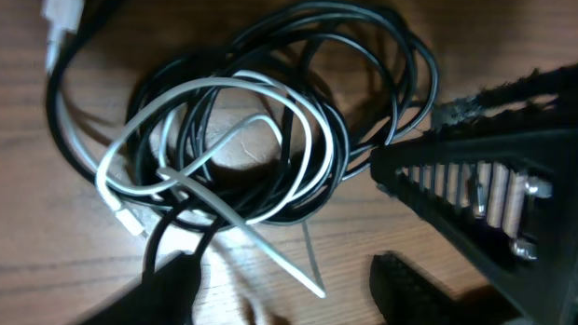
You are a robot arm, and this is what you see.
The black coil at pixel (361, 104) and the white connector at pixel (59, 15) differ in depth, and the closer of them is the white connector.
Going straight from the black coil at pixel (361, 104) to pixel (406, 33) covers 4.4 centimetres.
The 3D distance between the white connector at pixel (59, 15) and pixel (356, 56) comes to 13.7 centimetres.
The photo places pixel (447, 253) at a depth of 25.4 centimetres.
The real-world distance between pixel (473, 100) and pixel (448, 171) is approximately 8.9 centimetres.
